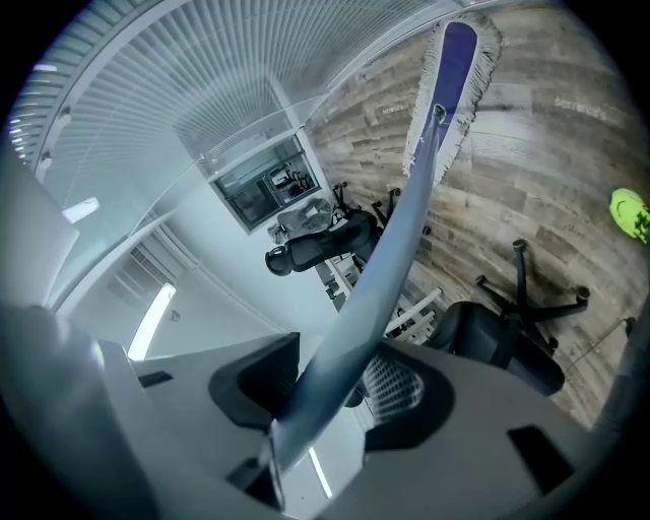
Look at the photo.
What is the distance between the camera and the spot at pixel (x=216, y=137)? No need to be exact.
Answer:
~1.7 meters
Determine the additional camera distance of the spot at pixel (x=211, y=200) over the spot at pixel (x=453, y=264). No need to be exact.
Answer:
~1.2 meters
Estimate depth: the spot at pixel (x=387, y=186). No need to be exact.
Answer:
~1.3 meters
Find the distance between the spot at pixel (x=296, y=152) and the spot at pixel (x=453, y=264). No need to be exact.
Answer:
~3.2 meters
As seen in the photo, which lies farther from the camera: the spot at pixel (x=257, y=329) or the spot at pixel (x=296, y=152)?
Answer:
the spot at pixel (x=257, y=329)
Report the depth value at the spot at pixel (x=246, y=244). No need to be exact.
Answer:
~2.9 meters
